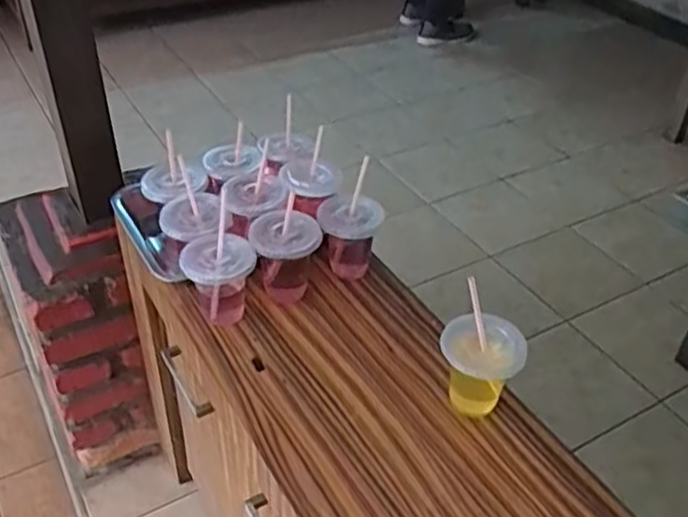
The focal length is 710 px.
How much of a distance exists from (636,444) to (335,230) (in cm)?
89.4

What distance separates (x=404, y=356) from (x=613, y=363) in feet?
3.338

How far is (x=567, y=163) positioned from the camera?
226.9 cm

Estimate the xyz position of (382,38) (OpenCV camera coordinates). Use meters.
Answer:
(0.156, -0.883, 2.858)

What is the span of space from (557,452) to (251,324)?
395 millimetres

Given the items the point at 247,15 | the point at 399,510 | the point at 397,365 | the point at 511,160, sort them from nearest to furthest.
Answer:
the point at 399,510
the point at 397,365
the point at 511,160
the point at 247,15

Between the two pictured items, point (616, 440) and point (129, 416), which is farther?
point (616, 440)

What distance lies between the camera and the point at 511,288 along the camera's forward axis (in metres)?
1.835

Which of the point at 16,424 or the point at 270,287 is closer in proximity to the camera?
the point at 270,287

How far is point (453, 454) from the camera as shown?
2.508ft

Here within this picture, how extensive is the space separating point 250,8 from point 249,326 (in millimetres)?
2106

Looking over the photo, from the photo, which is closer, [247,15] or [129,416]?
[129,416]

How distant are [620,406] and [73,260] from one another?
1.209 metres

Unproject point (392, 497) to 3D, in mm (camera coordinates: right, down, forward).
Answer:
(50, 242, 720)

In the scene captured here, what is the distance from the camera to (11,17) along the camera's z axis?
6.857 feet

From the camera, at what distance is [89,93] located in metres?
1.195

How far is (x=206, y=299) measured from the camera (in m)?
0.889

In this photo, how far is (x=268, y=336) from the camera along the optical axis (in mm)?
890

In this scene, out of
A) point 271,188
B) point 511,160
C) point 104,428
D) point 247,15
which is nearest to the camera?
point 271,188

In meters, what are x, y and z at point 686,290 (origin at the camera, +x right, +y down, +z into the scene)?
(0.877, 0.082, 1.818)

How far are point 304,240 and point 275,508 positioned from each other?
0.313 meters

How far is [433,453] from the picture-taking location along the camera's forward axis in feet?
2.517

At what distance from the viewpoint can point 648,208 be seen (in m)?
2.107
